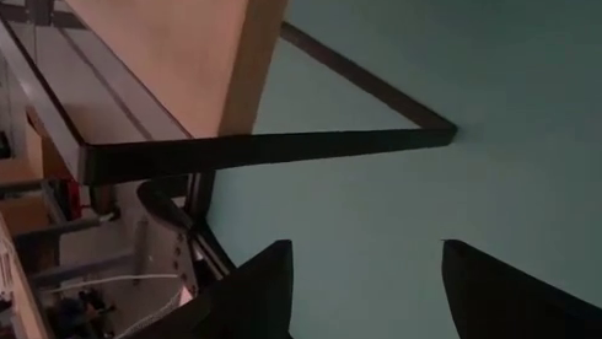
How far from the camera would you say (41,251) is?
302.1 centimetres

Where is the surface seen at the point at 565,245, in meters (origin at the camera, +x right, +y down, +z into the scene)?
(0.125, 0.035, 0.175)

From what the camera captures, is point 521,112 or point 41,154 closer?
point 521,112

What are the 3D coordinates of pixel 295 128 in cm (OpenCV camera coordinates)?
(-0.3, -3.1, 30.7)

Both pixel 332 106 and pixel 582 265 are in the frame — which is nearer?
pixel 582 265

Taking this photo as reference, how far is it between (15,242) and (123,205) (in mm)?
691

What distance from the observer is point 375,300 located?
0.27 metres

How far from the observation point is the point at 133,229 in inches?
117.07

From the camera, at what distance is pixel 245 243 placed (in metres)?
0.38

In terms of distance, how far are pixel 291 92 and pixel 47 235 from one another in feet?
10.92

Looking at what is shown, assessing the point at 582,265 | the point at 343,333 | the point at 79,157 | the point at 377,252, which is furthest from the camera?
the point at 343,333

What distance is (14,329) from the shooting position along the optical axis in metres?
2.84

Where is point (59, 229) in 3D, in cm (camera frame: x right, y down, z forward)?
(-179.6, 44.9, 308.4)

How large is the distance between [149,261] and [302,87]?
2822 millimetres

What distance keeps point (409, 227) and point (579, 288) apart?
9.4cm

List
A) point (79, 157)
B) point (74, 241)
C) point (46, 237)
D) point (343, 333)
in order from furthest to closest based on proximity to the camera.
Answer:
point (74, 241) → point (46, 237) → point (343, 333) → point (79, 157)

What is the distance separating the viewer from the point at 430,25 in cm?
21.7

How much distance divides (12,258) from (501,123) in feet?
9.70

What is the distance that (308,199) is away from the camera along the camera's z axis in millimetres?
303

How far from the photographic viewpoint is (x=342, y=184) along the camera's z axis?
0.28m

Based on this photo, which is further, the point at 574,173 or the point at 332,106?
the point at 332,106

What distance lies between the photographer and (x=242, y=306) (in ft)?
0.23

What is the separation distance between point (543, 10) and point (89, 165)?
0.19m
